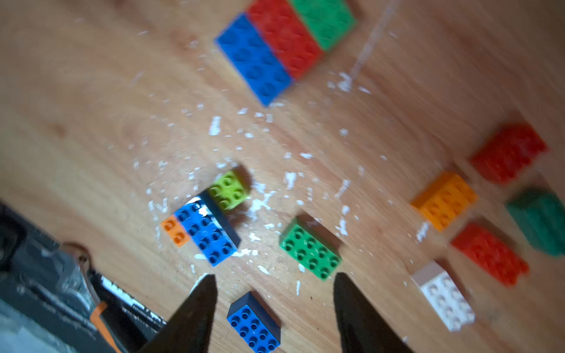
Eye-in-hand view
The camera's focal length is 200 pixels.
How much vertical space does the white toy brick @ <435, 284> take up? It's 2.2 cm tall.
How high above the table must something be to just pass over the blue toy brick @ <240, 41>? It reaches 4.1 cm.
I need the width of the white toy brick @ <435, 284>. The white toy brick @ <435, 284>: about 3.2 cm.
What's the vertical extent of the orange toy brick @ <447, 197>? It stands 2.1 cm high.
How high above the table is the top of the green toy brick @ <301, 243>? It reaches 2.3 cm.
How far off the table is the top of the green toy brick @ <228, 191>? It reaches 2.4 cm.
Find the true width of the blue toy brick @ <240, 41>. Maybe 3.0 cm.
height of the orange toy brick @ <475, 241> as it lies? It's 2.1 cm tall.
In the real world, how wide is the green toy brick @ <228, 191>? I'd say 3.2 cm.
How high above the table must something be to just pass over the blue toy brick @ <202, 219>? Its top is 4.4 cm up.
